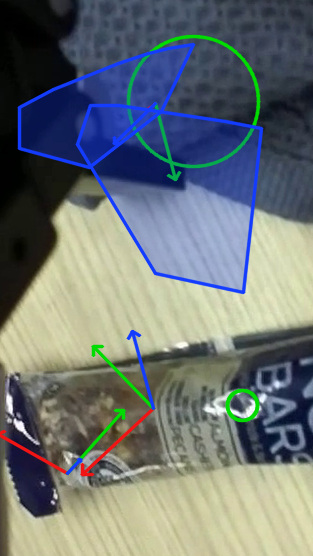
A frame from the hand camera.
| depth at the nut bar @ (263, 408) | 19.6 cm. |
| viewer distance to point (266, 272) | 21.2 cm. |
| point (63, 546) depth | 25.8 cm. |
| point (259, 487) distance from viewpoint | 22.1 cm. |
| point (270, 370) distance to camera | 19.7 cm. |
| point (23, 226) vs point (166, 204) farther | Point (166, 204). |
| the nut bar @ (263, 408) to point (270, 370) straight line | 1.0 cm. |
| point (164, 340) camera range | 23.1 cm. |
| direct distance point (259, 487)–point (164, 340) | 5.3 cm. |
